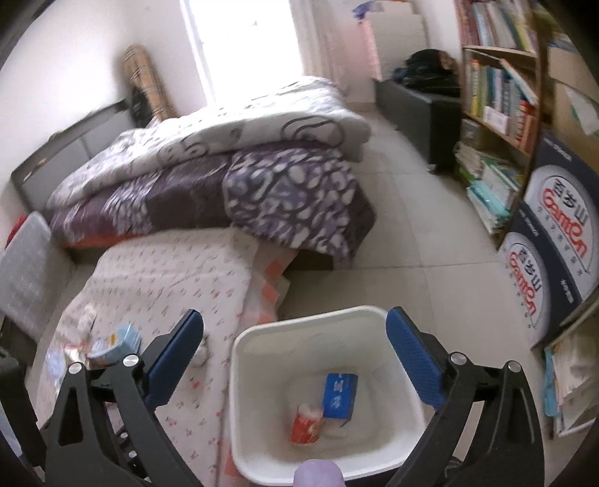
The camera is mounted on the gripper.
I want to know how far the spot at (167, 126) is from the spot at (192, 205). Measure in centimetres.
A straight line from the spot at (167, 126) to the spot at (192, 205) would be 146.5 centimeters long.
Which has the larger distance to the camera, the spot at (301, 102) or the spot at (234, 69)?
Between the spot at (301, 102) and the spot at (234, 69), the more distant from the lens is the spot at (234, 69).
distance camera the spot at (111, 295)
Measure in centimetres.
The distance from the camera to the spot at (111, 295) is 40.0 centimeters.
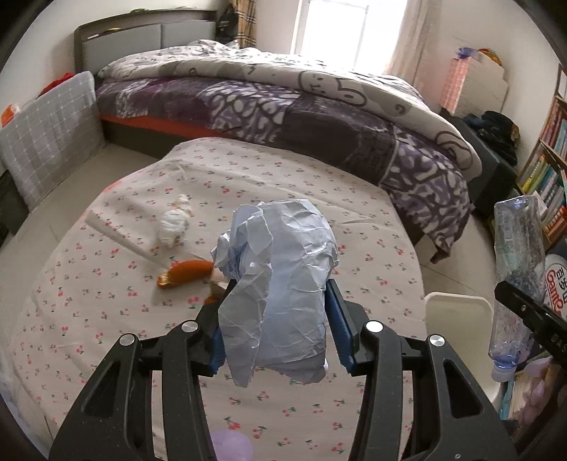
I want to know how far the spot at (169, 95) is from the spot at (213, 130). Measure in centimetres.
A straight line from the spot at (169, 95) to the spot at (213, 130) would be 24.2 centimeters long.
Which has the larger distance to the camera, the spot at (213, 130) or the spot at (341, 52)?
Between the spot at (213, 130) and the spot at (341, 52), the more distant from the lens is the spot at (341, 52).
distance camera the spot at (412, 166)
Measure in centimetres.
The distance from the camera to the spot at (412, 166) is 41.8 centimeters.
